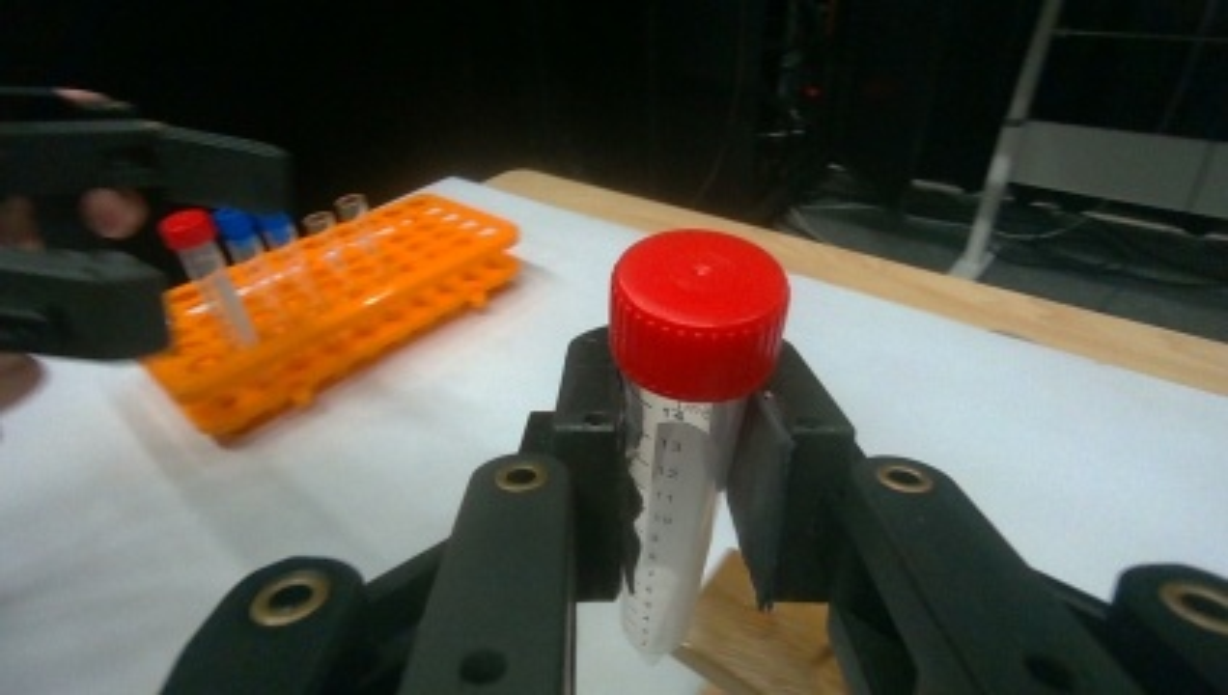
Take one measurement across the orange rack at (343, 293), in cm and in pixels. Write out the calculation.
Physical size ~ 23.7 cm
Opposite edges: (161, 382), (509, 225)
Size in the image = sqrt((509 - 161)**2 + (382 - 225)**2) = 382 px
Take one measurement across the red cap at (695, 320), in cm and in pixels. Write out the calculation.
Physical size ~ 1.8 cm
Opposite edges: (684, 397), (708, 233)
Size in the image = sqrt((708 - 684)**2 + (397 - 233)**2) = 166 px
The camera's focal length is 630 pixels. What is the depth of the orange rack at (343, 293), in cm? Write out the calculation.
Distance = focal length * physical size / size in the image = 630 * 23.7 / 382 = 39.1 cm
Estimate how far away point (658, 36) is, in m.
1.482
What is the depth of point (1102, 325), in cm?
43.3
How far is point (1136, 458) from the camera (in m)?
0.312
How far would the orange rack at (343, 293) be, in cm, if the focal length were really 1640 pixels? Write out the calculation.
Distance = focal length * physical size / size in the image = 1640 * 23.7 / 382 = 101.7 cm
